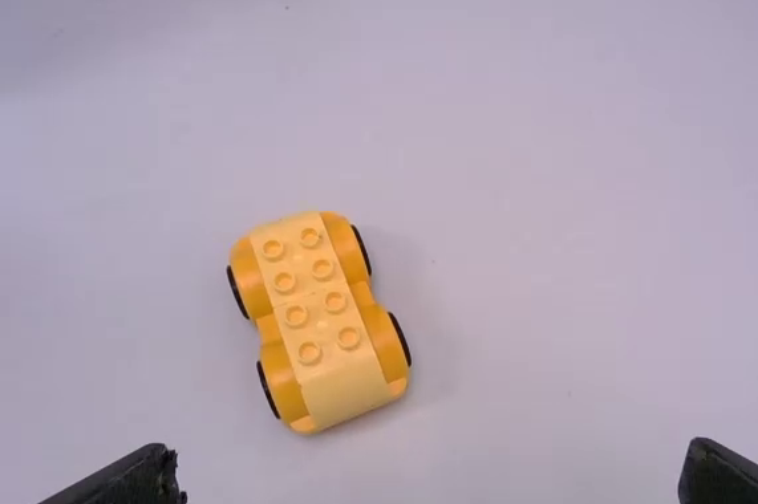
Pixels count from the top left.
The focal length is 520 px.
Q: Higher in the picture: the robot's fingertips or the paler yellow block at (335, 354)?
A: In the picture, the paler yellow block at (335, 354) appears higher than the robot's fingertips.
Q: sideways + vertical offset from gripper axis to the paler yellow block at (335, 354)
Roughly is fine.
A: The in-plane displacement from the gripper axis to the paler yellow block at (335, 354) amounts to 4 cm to the left and 4 cm down.
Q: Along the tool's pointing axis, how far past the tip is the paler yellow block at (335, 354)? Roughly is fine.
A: The remaining forward travel before the fingers are even with the paler yellow block at (335, 354) is 10 cm.
